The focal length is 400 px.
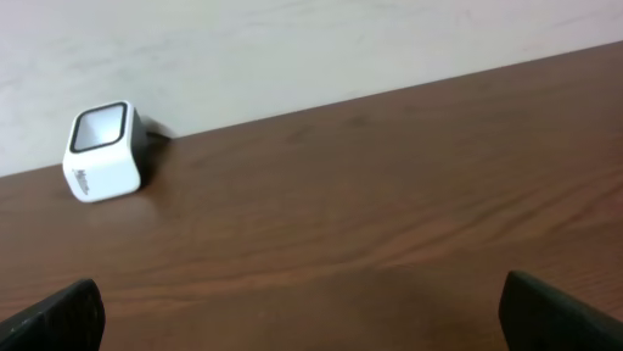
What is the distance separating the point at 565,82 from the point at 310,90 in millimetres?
339

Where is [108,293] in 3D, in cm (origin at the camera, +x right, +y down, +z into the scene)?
(-18.2, 10.5, 34.6)

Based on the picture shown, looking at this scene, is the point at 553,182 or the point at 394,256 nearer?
the point at 394,256

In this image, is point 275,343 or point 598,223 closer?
point 275,343

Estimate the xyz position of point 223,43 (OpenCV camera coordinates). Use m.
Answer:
(-0.124, -0.185, 0.546)

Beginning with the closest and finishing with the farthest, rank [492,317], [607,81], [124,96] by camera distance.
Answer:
1. [492,317]
2. [607,81]
3. [124,96]

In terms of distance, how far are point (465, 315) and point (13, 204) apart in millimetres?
578

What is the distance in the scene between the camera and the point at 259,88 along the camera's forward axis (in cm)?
58.5

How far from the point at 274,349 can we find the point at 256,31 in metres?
0.42

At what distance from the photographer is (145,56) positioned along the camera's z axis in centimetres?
54.5

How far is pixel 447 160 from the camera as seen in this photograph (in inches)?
16.78

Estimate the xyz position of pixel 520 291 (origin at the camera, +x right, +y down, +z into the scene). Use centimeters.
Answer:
(4.7, 2.6, 9.1)

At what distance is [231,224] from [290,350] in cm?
16.1

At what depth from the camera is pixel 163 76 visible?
0.56 metres

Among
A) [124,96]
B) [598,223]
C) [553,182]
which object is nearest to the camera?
[598,223]

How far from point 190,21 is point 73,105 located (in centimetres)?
22.2

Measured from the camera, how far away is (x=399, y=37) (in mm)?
565

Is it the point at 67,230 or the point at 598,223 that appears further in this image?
the point at 67,230

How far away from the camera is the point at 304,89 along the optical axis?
1.941ft

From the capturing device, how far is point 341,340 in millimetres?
268

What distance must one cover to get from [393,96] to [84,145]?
42.8cm

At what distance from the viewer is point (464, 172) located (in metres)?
0.40

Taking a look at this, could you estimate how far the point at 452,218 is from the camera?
349 millimetres
